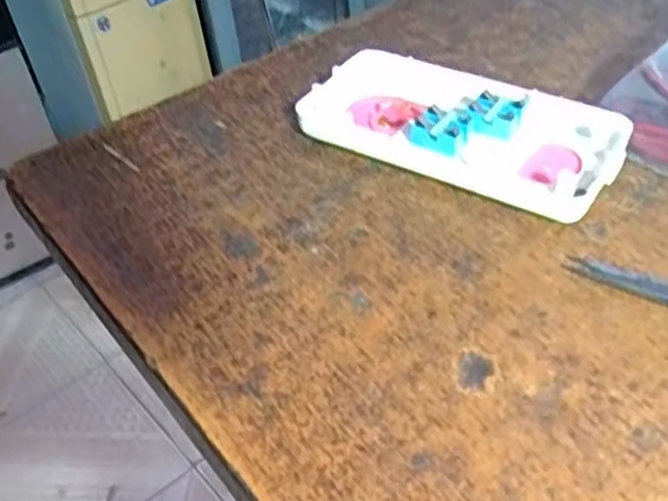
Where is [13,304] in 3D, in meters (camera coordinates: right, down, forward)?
(-0.637, 0.108, 1.421)

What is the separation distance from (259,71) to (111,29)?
1165 millimetres

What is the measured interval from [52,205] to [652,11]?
1.023 ft

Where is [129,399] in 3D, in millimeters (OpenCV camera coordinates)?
(-359, 261, 1252)

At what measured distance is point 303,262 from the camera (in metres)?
0.259

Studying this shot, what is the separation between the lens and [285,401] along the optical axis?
0.217 meters

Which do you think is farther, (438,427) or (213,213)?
(213,213)

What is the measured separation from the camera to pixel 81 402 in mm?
1267

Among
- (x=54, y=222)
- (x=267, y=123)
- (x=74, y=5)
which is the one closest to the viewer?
(x=54, y=222)

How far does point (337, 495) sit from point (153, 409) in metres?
1.111

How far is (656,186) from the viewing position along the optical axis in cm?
27.5

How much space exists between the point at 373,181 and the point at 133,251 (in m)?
0.099

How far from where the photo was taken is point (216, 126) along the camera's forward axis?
32.9 centimetres

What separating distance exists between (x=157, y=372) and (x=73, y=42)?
4.233ft

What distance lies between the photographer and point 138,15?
142.5 centimetres

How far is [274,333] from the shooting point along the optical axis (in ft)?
0.775

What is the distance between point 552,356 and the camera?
0.726ft

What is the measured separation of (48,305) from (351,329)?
4.240 feet

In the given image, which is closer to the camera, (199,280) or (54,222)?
(199,280)

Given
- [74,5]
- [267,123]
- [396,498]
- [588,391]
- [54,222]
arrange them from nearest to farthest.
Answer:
[396,498]
[588,391]
[54,222]
[267,123]
[74,5]

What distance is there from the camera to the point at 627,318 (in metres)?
0.230

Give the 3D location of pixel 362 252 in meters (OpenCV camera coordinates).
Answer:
(0.010, 0.001, 0.261)

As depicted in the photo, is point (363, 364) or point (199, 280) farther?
point (199, 280)
